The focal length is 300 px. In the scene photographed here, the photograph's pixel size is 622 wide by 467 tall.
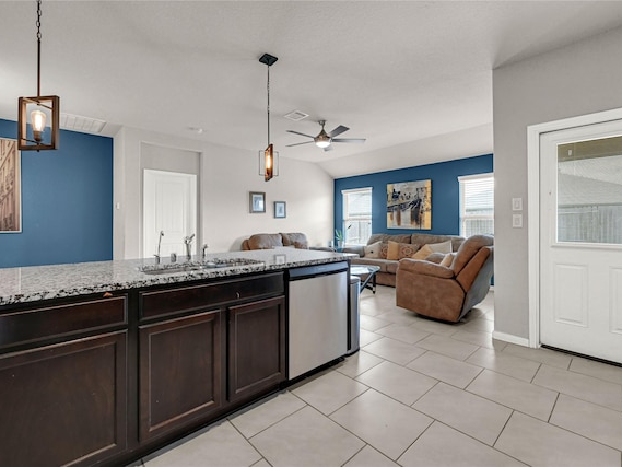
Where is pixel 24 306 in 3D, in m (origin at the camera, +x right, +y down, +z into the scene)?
(-1.16, 0.30, 1.20)

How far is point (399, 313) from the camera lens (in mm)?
4208

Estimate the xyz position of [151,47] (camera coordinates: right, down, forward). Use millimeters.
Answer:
(-1476, -1714, 2772)

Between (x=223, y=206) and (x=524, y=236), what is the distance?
516 centimetres

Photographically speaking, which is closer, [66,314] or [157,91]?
[66,314]

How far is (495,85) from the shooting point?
10.8 feet

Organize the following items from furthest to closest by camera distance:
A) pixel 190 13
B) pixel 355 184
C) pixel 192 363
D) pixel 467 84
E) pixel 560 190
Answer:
pixel 355 184 → pixel 467 84 → pixel 560 190 → pixel 190 13 → pixel 192 363

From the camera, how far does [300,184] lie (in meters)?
7.83

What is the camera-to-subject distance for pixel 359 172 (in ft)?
26.3

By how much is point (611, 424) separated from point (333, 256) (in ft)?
6.57

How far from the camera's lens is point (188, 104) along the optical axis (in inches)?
163

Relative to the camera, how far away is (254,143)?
625cm

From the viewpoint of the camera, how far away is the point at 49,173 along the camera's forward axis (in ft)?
16.0

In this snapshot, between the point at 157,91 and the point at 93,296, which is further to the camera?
the point at 157,91

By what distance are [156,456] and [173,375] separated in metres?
0.41

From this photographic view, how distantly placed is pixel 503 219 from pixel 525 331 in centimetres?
115

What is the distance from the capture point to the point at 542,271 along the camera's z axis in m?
3.04

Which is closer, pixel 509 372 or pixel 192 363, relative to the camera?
pixel 192 363

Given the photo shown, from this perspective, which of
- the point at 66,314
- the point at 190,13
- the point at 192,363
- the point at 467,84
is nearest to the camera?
the point at 66,314

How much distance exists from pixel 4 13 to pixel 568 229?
5094 millimetres

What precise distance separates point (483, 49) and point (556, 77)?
0.72 m

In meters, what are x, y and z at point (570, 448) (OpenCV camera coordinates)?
(1.38, 1.15, 1.67)

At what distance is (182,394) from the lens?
1.70 metres
